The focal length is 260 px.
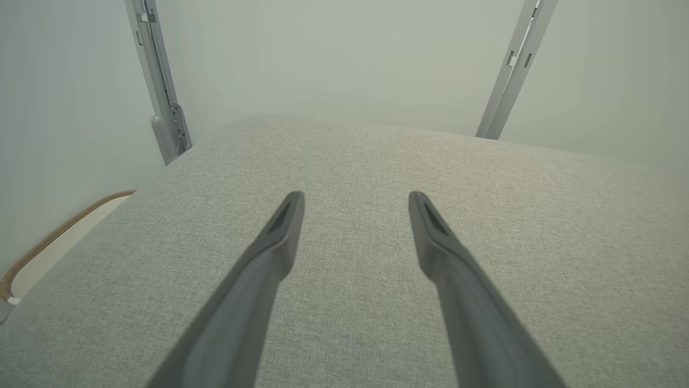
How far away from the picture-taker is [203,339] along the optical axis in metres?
0.055

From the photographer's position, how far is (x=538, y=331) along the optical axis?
0.199 metres

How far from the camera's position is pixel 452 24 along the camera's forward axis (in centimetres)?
65.3

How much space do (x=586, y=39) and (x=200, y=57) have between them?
105.1cm

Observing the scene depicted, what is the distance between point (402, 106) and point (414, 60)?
0.129 metres

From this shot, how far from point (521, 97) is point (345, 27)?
0.529 metres

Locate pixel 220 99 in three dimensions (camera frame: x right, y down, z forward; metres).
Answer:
(-0.396, -0.275, 0.834)

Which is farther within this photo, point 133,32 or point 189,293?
point 133,32

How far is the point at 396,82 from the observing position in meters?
0.746

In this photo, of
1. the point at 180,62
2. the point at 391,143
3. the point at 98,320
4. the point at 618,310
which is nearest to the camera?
the point at 98,320

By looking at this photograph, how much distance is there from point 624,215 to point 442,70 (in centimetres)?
54.2

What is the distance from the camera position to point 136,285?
0.678 feet

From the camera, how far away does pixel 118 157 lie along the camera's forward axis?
62.1 centimetres

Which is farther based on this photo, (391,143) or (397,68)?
(397,68)

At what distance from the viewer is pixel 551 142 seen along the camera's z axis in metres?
0.786

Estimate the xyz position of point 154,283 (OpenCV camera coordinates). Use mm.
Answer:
(-156, 80, 209)

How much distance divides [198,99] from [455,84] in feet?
2.603

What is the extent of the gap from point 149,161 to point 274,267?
85.1 centimetres

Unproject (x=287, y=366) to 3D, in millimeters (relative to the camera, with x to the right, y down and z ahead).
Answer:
(-38, 122, 174)

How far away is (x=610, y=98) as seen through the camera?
2.279 ft

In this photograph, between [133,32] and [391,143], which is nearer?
[391,143]

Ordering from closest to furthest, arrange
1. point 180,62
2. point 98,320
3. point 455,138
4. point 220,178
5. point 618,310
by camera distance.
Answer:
1. point 98,320
2. point 618,310
3. point 220,178
4. point 455,138
5. point 180,62

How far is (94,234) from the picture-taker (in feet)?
0.837
